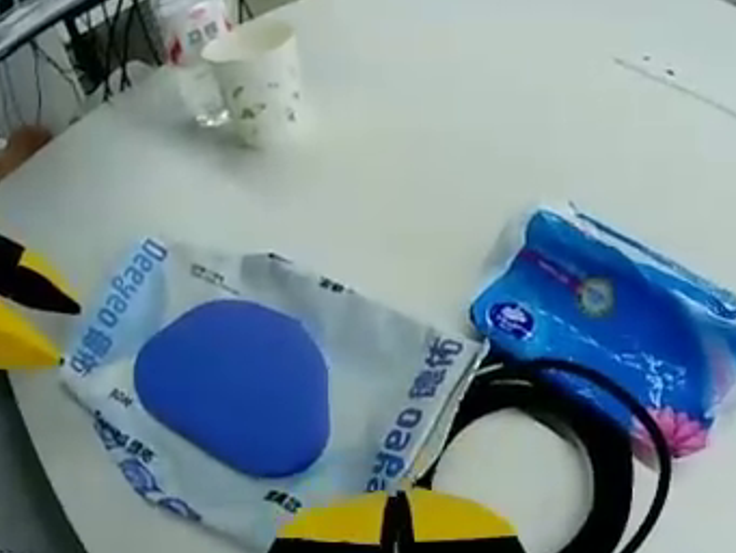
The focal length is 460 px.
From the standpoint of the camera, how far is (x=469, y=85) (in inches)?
14.32

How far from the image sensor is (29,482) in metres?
0.190

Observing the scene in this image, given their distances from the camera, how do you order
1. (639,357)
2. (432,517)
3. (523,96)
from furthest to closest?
(523,96)
(639,357)
(432,517)

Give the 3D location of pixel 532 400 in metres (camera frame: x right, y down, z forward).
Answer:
(0.071, 0.054, 0.185)

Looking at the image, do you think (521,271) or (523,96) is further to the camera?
(523,96)

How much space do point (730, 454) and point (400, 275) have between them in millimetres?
195

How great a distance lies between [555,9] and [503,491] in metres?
0.578

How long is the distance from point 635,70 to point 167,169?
452mm

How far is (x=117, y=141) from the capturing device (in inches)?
15.38

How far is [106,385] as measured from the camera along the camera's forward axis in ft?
0.713

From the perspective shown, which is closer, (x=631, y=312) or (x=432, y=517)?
(x=432, y=517)

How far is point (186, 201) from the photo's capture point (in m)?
0.308

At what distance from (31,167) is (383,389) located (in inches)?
18.75

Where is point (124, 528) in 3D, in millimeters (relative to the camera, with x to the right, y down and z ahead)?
(-116, 117, 169)

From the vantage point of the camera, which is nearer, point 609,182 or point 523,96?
point 609,182

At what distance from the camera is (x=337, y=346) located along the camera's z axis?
0.682 ft

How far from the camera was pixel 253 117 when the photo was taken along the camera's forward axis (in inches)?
12.08

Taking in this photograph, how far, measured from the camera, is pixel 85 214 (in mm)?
322

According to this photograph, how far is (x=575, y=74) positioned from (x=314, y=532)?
0.427 meters

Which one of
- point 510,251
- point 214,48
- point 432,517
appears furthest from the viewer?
point 214,48

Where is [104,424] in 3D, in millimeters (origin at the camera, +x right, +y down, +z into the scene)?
(-140, 77, 204)

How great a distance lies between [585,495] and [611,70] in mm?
395

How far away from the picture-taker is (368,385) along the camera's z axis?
0.194 metres
